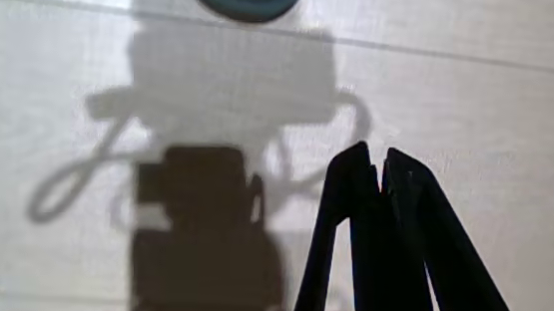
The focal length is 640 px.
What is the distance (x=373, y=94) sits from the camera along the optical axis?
43.5cm

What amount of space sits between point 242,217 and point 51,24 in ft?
0.562

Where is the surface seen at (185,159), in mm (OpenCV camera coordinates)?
(-60, 3, 434)

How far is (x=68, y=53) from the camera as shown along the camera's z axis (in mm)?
412

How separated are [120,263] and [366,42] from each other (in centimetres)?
22.4

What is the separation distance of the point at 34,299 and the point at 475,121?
1.079ft

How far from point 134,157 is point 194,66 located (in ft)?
0.237

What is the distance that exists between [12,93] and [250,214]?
169mm

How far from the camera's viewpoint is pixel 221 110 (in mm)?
428

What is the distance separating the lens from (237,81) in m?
0.425

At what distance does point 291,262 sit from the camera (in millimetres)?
458

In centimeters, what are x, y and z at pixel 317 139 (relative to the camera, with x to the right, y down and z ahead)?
(2.8, -1.1, 43.8)

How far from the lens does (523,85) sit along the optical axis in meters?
0.442

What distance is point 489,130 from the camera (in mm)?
448

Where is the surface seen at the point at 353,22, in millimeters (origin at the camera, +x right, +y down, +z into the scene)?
(51, -87, 422)

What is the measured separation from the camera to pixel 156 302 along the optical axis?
0.456m

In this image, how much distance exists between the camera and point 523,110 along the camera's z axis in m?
0.447

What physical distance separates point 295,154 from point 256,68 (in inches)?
2.50
